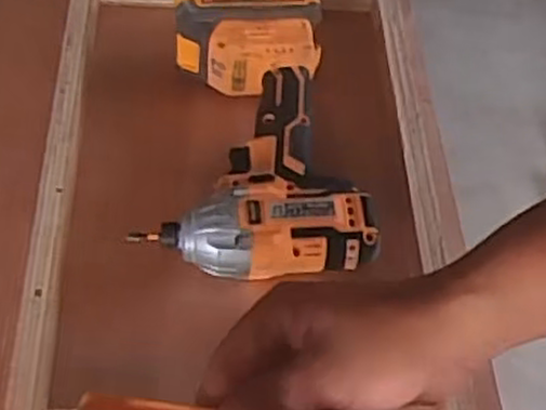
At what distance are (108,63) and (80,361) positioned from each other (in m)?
0.243

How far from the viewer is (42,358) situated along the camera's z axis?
19.48 inches

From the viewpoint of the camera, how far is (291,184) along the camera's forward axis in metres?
0.559

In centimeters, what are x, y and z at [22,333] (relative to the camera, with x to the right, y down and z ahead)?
(-15.6, 8.0, 50.0)

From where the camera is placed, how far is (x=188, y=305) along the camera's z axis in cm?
57.5

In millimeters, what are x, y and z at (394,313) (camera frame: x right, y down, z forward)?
(56, 49, 374)

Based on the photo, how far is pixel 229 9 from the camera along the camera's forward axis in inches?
23.94

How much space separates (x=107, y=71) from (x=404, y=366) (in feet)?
1.256

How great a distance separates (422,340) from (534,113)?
1.621 metres

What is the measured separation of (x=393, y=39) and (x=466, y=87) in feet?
4.102

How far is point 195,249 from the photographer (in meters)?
0.536

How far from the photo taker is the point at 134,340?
575mm

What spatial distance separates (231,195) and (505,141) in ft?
4.639

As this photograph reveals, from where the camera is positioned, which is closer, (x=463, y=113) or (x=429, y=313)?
(x=429, y=313)

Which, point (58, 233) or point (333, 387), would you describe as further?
point (58, 233)

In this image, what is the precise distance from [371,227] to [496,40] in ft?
5.058

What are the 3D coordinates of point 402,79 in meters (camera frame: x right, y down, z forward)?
(0.105, -0.102, 0.644)

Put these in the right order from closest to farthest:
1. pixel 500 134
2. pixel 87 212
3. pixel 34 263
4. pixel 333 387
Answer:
1. pixel 333 387
2. pixel 34 263
3. pixel 87 212
4. pixel 500 134

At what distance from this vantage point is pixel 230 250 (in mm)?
524

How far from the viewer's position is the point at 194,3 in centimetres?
61.0

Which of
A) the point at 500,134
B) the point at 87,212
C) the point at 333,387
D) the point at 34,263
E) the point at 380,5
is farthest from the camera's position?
the point at 500,134

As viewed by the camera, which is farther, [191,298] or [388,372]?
[191,298]

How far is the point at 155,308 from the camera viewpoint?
581 mm
